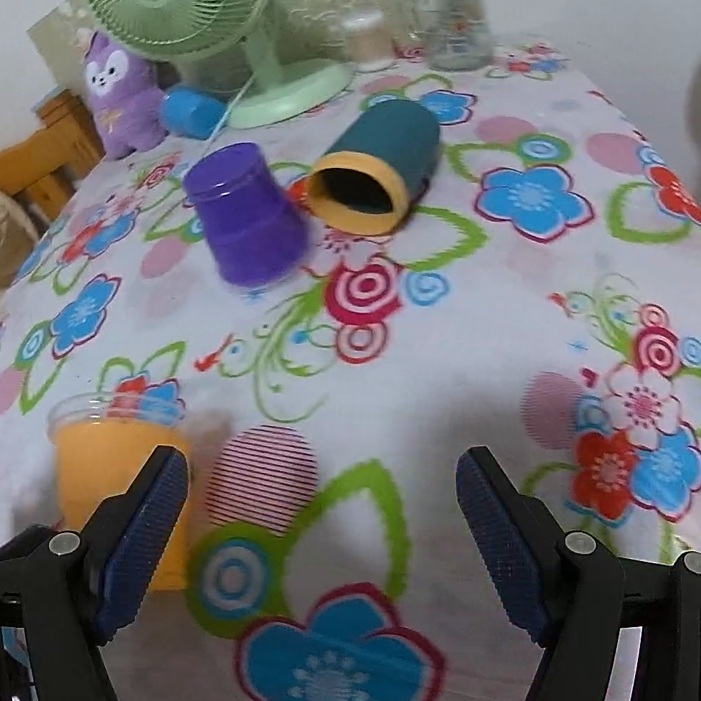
- If the picture loses rows of pixels from its top, does the purple plush outlast the purple cup at pixel <254, 230>?
a: yes
b: no
- b
- To centre the purple plush in a zoomed-in view, which direction should the view window pan, right or left?
a: left
b: right
- a
- In a nearest-first ordering of the purple plush and the purple cup at pixel <254, 230> by distance from the camera, would placing the purple cup at pixel <254, 230> first be correct or wrong?
a: correct
b: wrong
- a
- Does the blue cup at pixel <190, 114> miss out on being the more distant of it and the purple cup at pixel <254, 230> from the lens?
a: no
b: yes
- a
- Counting pixel columns from the left edge, does the purple cup at pixel <254, 230> sit in a higher-numbered column than the purple plush?
a: yes
b: no
- a
- Suppose you tipped the photo onto its side so its top edge faced right. Which of the purple plush or the purple cup at pixel <254, 230> would sit nearer the right edge?
a: the purple cup
b: the purple plush
- b
